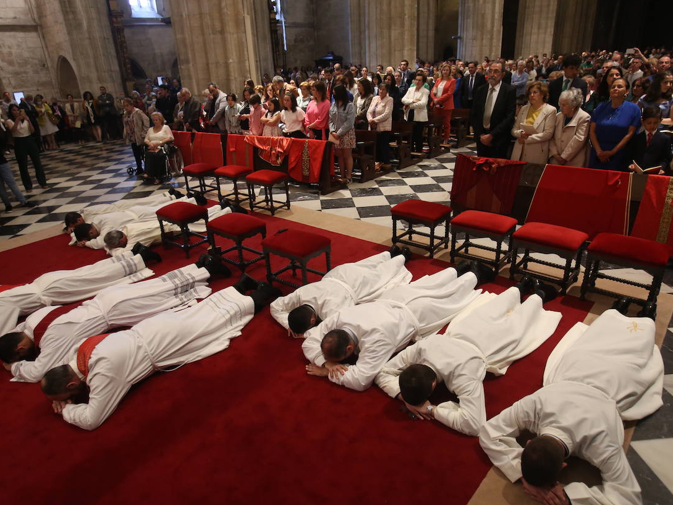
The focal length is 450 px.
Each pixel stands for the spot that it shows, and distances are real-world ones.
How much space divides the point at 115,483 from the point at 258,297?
72.0 inches

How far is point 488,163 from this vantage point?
532 cm

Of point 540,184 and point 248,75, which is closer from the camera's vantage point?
point 540,184

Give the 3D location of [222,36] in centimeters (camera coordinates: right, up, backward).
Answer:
(-269, 508, -1039)

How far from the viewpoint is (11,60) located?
50.2 feet

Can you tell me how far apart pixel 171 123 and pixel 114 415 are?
33.2 ft

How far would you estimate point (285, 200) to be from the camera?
721cm

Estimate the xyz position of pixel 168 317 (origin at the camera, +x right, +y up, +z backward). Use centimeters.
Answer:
(-127, -49, -333)

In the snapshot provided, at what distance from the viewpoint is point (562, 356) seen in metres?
2.92

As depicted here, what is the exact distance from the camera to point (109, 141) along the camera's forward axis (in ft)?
49.2

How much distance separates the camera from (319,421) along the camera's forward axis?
109 inches

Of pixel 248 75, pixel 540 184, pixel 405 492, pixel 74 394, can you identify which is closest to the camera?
pixel 405 492

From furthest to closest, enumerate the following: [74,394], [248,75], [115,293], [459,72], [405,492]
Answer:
[459,72]
[248,75]
[115,293]
[74,394]
[405,492]

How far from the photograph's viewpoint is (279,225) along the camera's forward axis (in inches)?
243

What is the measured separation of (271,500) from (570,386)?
170 cm

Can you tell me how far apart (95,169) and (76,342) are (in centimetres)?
863

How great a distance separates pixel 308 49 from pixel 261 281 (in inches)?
1037

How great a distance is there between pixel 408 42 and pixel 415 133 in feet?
28.6

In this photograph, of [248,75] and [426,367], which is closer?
[426,367]

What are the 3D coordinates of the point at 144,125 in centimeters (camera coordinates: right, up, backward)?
(-384, 252, -875)

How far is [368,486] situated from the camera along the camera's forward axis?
7.69 feet

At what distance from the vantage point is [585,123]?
519 cm

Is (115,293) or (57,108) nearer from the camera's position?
(115,293)
